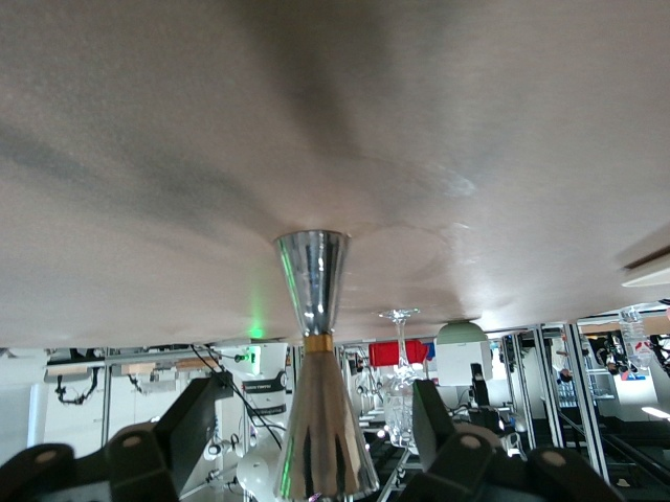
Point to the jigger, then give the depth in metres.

[314, 346], 0.199 meters

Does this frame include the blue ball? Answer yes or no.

no

